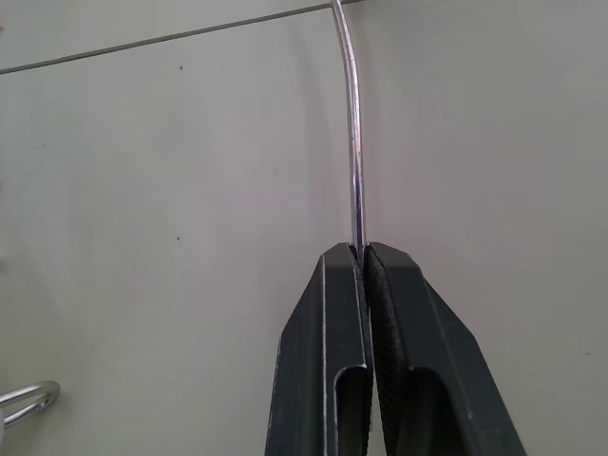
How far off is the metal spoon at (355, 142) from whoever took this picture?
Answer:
11.2 centimeters
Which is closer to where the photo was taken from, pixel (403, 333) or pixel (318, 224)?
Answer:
Pixel (403, 333)
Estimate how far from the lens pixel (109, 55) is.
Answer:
14.1 centimeters
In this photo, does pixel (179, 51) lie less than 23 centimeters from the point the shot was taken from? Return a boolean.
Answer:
True
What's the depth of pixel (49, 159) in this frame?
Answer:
12.8 centimeters
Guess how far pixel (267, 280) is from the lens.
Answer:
10.2 centimeters
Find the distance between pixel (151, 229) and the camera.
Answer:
11.3 centimeters
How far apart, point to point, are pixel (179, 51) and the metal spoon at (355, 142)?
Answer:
7.7 centimeters
